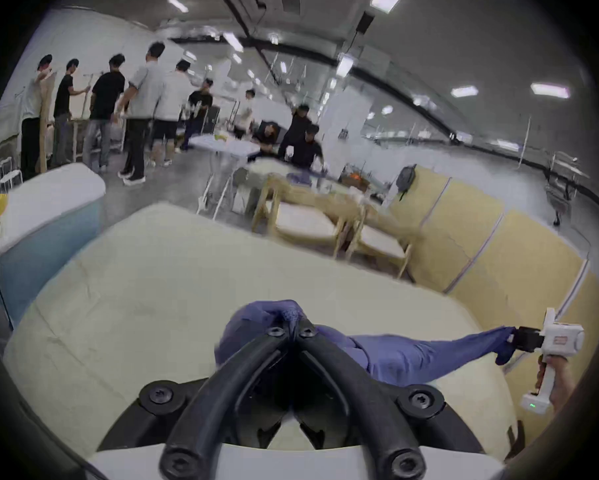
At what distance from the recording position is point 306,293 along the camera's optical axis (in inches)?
23.28

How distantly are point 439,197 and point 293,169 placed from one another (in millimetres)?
1919

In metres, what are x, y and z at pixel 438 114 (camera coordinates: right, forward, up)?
(4.794, 4.315, 4.249)

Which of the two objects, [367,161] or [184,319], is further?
[367,161]

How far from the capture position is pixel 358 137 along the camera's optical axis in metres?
5.529

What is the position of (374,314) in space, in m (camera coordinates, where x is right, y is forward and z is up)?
(0.272, 0.611, -0.270)

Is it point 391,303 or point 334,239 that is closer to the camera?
point 391,303

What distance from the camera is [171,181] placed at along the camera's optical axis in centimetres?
198.4

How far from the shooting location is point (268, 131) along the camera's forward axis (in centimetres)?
284.5

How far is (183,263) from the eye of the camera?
48.7cm

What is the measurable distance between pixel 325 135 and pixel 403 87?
3291mm

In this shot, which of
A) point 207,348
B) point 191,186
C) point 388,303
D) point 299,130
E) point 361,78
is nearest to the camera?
point 207,348

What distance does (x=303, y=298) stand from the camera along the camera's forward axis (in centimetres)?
56.7

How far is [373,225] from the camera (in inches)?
67.67

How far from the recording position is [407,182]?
2.561 metres

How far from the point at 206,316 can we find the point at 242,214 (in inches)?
64.25

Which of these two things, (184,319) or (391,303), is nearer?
(184,319)

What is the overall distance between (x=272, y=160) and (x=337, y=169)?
164.08 inches

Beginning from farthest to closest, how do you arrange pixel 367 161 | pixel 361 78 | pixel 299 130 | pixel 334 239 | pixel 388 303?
1. pixel 367 161
2. pixel 361 78
3. pixel 299 130
4. pixel 334 239
5. pixel 388 303

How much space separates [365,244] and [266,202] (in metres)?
0.750

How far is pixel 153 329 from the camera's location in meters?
0.295

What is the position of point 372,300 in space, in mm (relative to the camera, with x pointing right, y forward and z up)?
(290, 681, -240)

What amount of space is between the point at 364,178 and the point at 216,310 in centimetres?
680.3
